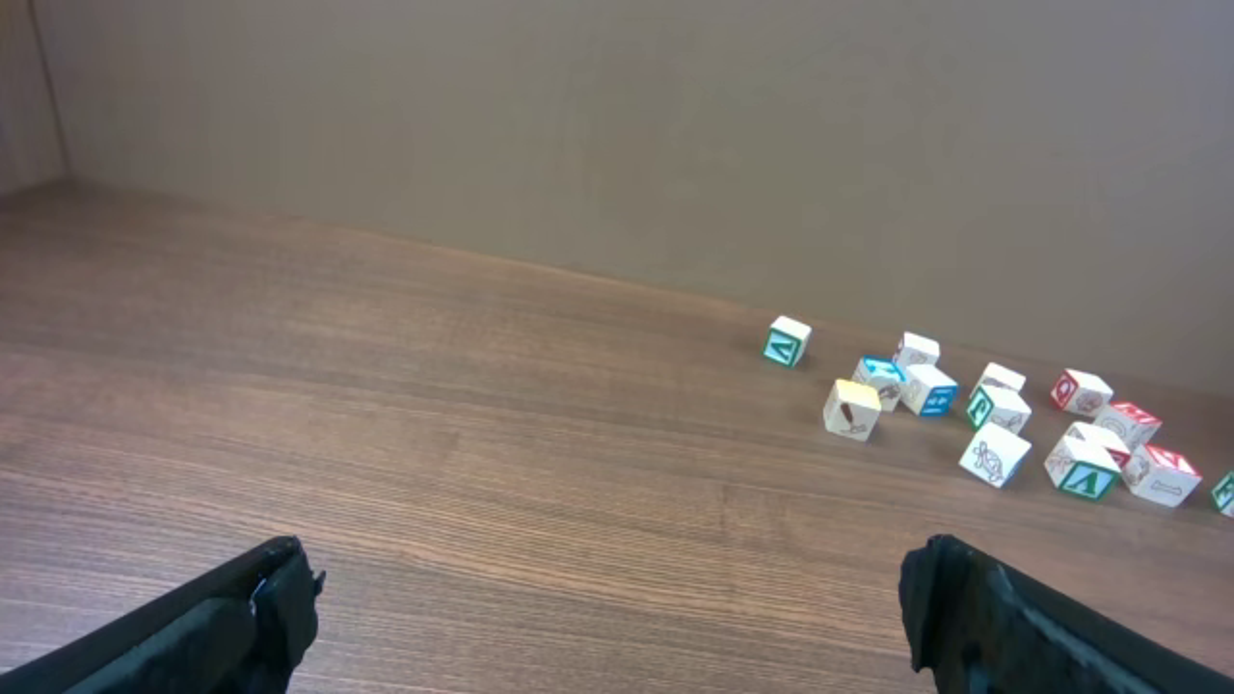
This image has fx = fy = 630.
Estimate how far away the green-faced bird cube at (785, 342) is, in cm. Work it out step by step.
Physical span ≈ 4.0 cm
Endpoints: (779, 363), (793, 319)
Span in the image = √((793 - 779)² + (363 - 319)²) = 46 px
Distance = focal length × physical span / span in the image = 630 × 4.0 / 46 = 54.8 cm
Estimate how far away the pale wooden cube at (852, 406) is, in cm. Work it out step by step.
Physical span ≈ 3.8 cm
Endpoints: (844, 434), (860, 384)
Span in the image = √((860 - 844)² + (434 - 384)²) = 52 px
Distance = focal length × physical span / span in the image = 630 × 3.8 / 52 = 46.0 cm
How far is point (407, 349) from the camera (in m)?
0.451
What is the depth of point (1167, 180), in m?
0.549
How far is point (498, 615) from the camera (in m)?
0.279
